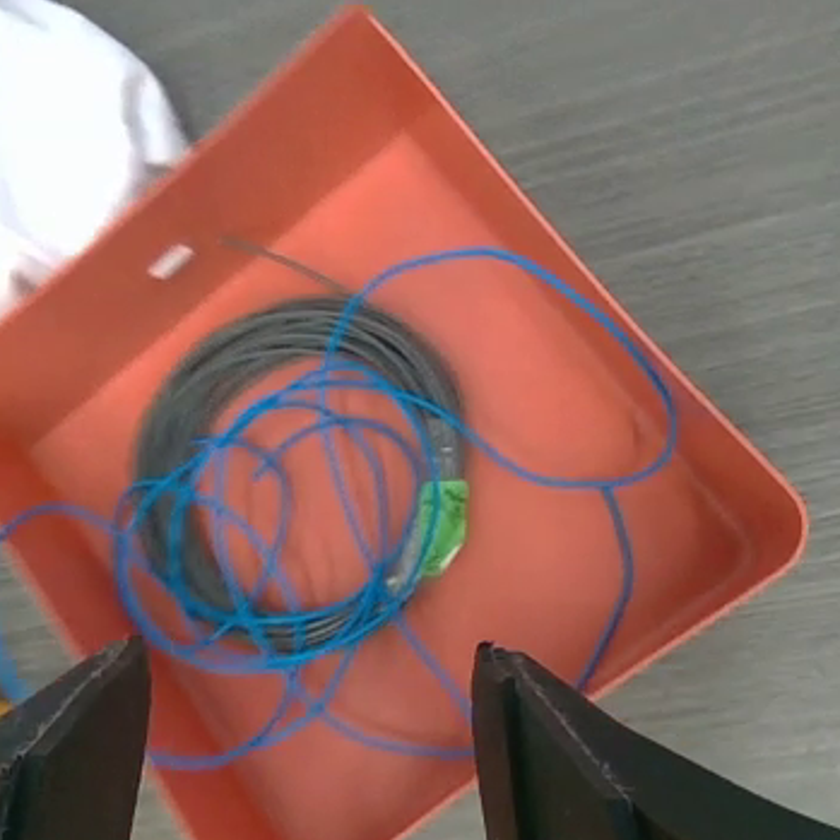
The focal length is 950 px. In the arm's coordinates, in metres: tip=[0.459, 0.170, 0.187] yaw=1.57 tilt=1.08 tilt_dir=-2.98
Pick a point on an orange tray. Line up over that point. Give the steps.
Orange tray: at (350, 167)
Spot straight below the gripper: (464, 706)
Offset right in the image ≈ -0.033 m
Offset up in the image ≈ 0.182 m
Image right, in the arm's axes = (cos(yaw), sin(yaw)) = (cos(1.57), sin(1.57)) = (0.001, 1.000)
Image up, in the arm's axes = (-sin(yaw), cos(yaw)) = (-1.000, 0.001)
Move = offset right × image right + offset up × image up = -0.033 × (0.001, 1.000) + 0.182 × (-1.000, 0.001) = (-0.182, -0.033) m
Target = tip + move = (0.459, 0.170) + (-0.182, -0.033) = (0.277, 0.137) m
Distance to move = √((-0.182)² + (-0.033)²) = 0.185 m
Lined up to begin with (within 0.02 m)? 0.185 ≥ 0.02, so no
